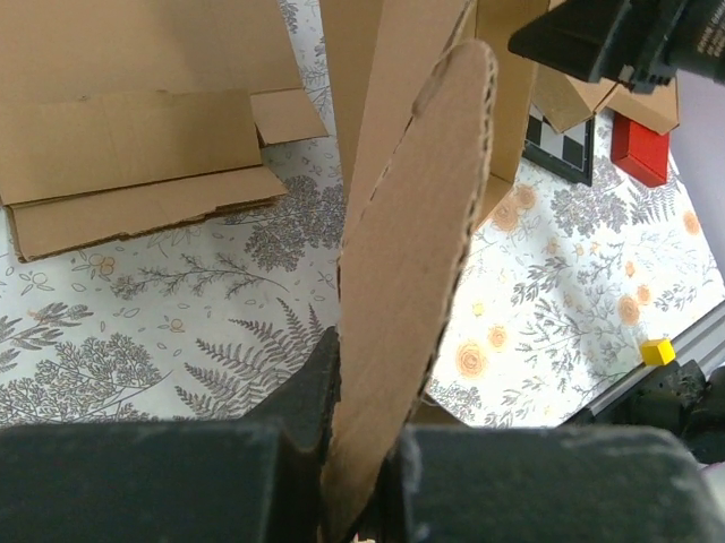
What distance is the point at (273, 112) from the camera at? 40.3 cm
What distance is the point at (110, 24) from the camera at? 37.4 cm
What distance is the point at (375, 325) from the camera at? 8.1 cm
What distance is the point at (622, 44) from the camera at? 31.1 cm
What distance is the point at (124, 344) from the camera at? 34.4 cm
